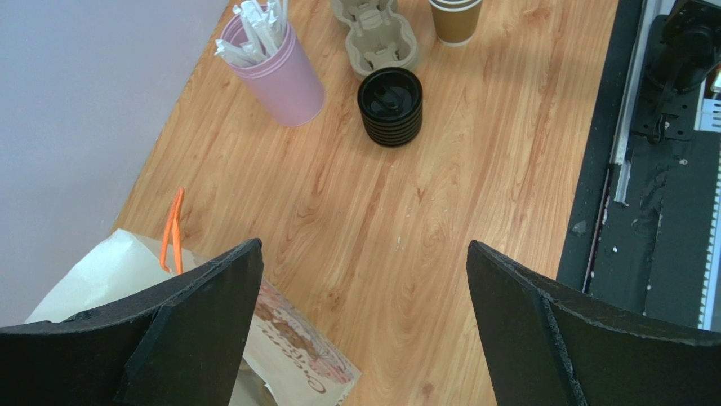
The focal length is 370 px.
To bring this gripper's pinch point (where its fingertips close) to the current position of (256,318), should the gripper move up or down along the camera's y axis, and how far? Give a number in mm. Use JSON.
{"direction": "down", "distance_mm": 89}

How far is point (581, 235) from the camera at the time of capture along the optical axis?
489 mm

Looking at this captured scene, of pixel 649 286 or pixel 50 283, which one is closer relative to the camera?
pixel 649 286

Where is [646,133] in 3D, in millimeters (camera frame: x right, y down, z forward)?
(384, -100, 495)

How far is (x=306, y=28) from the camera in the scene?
684 millimetres

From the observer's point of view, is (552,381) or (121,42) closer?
(552,381)

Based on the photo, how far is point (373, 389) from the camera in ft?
1.567

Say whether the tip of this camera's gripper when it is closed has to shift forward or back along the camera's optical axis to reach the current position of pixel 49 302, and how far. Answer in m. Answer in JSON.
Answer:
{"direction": "forward", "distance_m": 0.151}

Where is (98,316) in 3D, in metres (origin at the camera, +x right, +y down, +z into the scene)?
(-0.054, 0.022, 0.074)

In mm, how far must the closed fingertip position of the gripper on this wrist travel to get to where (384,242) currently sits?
386

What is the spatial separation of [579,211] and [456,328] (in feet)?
0.760

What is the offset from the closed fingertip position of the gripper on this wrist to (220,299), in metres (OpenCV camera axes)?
(-0.041, 0.008, -0.043)

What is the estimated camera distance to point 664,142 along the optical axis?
48.8 cm

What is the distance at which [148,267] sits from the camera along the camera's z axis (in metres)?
0.340

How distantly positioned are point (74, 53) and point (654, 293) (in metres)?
0.834

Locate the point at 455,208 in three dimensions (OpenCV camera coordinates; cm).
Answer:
(13.0, 0.3, 52.6)

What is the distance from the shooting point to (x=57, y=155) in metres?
0.530

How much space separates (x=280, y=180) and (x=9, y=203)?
36.2 cm

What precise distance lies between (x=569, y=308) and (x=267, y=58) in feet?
1.590

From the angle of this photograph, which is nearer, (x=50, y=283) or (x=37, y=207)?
(x=37, y=207)

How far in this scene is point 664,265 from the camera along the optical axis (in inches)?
17.56

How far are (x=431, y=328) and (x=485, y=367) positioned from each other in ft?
0.264

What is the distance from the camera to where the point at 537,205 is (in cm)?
50.4

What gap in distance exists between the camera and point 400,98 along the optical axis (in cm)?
51.8

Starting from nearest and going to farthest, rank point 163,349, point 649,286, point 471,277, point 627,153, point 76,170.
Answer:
point 163,349 < point 471,277 < point 649,286 < point 627,153 < point 76,170

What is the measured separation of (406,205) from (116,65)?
505 mm

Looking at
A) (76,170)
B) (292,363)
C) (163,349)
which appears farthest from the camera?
(76,170)
